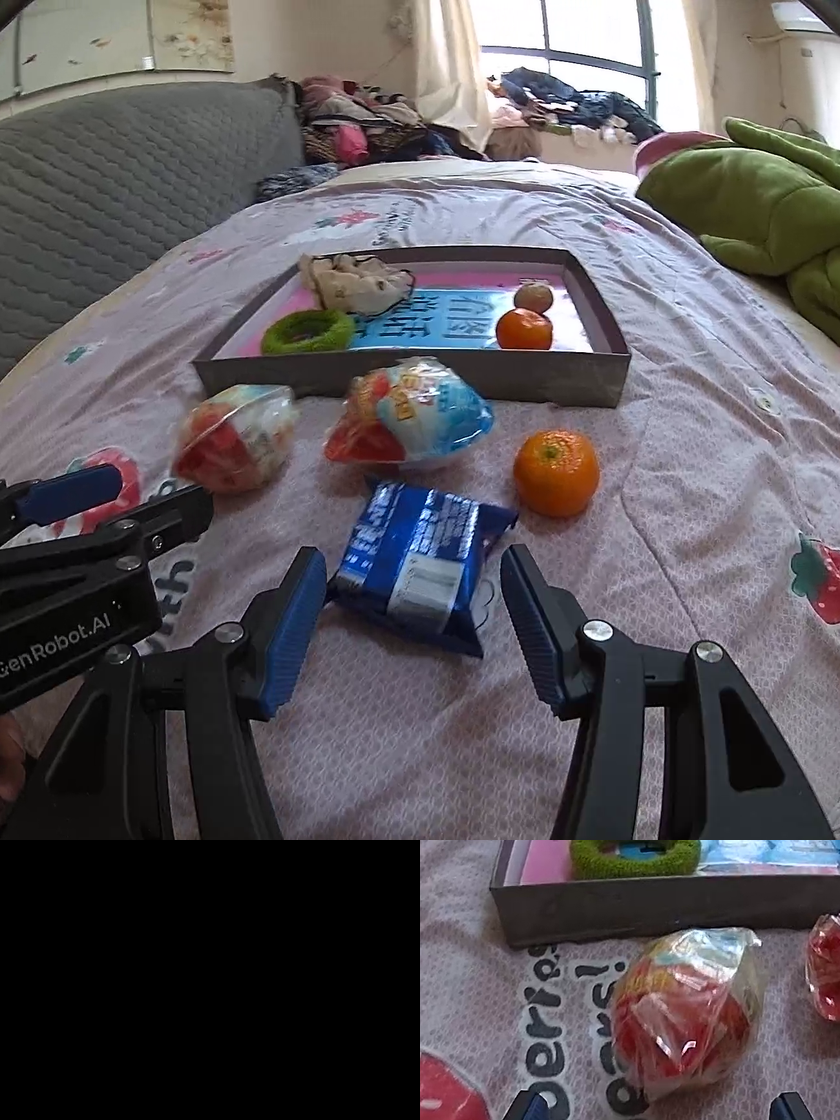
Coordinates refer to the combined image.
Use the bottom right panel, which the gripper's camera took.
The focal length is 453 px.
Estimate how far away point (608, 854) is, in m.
0.274
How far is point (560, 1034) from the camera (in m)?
0.188
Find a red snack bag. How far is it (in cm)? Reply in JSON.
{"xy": [685, 1016], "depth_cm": 13.6}
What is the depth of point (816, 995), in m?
0.174
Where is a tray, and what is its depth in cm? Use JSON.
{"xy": [744, 914], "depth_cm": 23.0}
